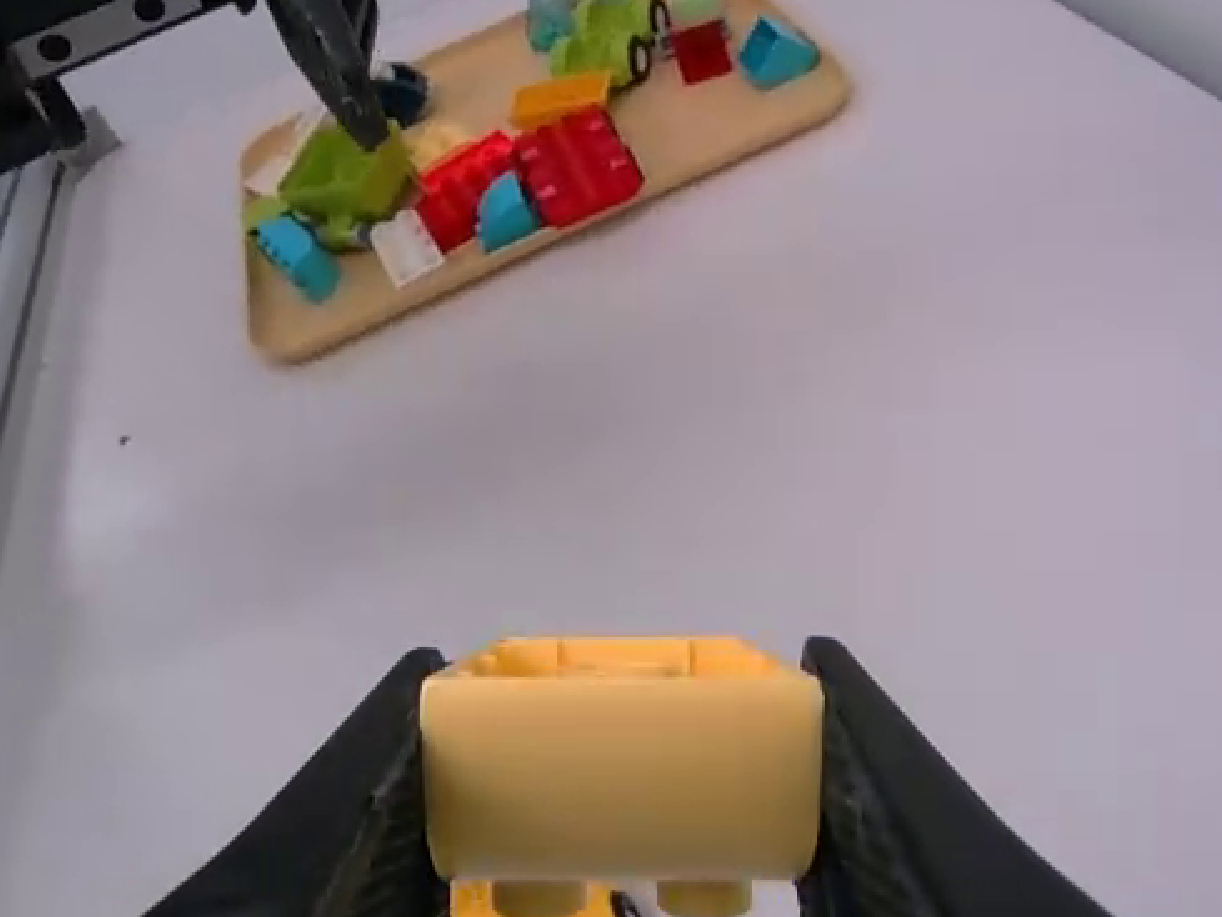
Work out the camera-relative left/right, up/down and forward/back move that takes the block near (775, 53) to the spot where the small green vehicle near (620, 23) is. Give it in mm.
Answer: 92 mm to the left; 40 mm up; 68 mm forward
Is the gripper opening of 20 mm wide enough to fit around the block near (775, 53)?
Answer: no
